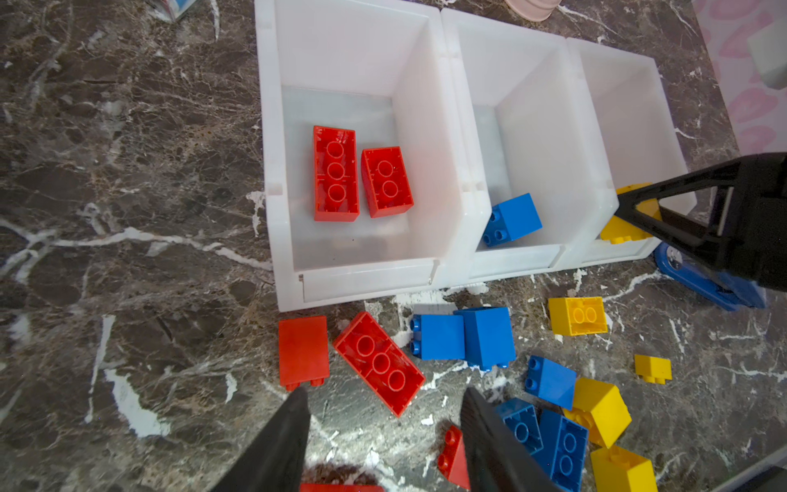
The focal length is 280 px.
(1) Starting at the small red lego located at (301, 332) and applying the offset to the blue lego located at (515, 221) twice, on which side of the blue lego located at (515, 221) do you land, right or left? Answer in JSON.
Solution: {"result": "right"}
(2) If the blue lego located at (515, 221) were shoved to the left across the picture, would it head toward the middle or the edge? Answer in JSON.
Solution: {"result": "the middle"}
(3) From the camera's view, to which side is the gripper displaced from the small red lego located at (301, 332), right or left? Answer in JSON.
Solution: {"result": "right"}
